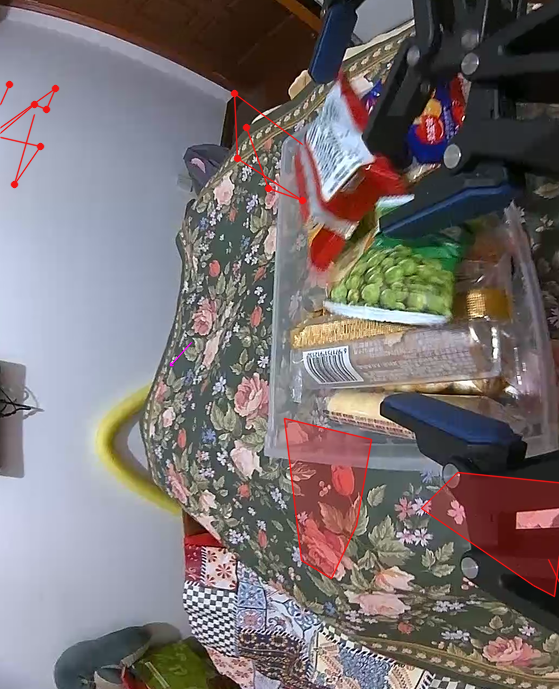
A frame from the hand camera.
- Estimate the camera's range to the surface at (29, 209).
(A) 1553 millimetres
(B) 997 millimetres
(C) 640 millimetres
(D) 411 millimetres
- B
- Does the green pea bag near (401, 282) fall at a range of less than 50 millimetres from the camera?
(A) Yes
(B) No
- B
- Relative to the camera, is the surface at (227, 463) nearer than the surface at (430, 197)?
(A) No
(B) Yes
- A
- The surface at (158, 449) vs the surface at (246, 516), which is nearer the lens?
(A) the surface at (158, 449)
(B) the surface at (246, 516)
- B
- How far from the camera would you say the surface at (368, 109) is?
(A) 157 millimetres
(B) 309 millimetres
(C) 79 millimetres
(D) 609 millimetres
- A
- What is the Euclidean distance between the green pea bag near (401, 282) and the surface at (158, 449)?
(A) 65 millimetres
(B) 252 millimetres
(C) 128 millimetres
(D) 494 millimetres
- D
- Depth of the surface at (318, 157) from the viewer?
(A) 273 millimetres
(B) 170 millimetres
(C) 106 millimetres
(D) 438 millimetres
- B
